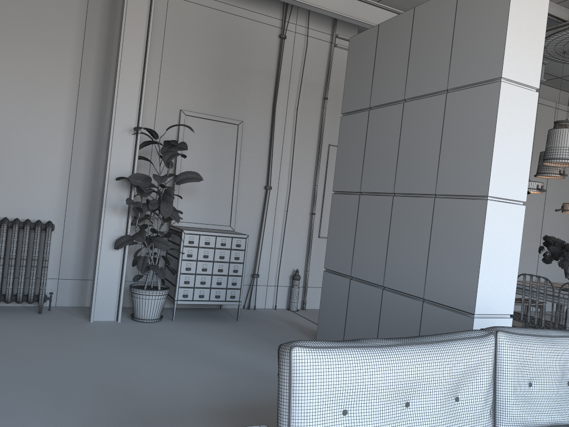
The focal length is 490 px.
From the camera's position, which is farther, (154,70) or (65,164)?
(154,70)

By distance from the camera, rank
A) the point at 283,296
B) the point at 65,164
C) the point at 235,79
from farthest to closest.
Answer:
the point at 283,296
the point at 235,79
the point at 65,164

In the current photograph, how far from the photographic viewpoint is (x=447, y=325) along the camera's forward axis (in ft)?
11.8

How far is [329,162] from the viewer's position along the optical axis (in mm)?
7003

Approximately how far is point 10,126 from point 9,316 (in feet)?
6.53

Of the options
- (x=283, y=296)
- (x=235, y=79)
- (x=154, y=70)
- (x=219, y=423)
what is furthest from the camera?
(x=283, y=296)

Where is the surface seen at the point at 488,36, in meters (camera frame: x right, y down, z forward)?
(1.45, -1.26, 3.52)

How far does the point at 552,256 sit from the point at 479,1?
3.36 m

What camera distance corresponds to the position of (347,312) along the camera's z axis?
475 cm

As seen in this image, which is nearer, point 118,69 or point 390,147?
point 390,147

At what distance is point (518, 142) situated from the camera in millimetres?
3489

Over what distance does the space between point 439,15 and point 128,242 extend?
11.8 feet

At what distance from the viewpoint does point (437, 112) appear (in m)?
3.91

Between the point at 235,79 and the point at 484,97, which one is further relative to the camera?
the point at 235,79

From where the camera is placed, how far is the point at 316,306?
7.06 m

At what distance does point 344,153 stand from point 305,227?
2029 millimetres

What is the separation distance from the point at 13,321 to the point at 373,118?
4.00 m

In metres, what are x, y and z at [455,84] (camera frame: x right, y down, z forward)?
(1.31, -0.99, 3.76)

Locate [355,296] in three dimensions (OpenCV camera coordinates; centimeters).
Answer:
(67, 78, 466)

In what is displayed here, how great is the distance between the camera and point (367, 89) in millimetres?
4808

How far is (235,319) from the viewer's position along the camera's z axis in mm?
5864

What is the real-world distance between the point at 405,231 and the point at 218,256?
7.81 feet

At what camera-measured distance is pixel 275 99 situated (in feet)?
21.5
